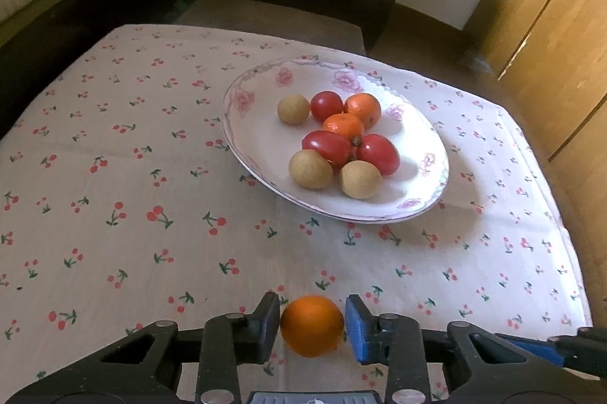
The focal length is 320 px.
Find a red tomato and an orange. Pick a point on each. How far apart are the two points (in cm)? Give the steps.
Red tomato: pixel (375, 150), depth ≈ 23.6 cm
Orange: pixel (312, 322), depth ≈ 13.9 cm
Gap across the image ≈ 11.0 cm
Depth gap = 23.6 − 13.9 = 9.7 cm
Total distance = √(gap across the image² + depth gap²) = √(11.0² + 9.7²) = 14.7 cm
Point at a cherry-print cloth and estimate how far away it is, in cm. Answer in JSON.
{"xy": [114, 210], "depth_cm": 18.3}
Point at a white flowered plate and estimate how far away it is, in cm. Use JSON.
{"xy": [261, 142], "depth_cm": 23.9}
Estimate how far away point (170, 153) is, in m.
0.22
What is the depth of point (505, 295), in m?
0.24
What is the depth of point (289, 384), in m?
0.16
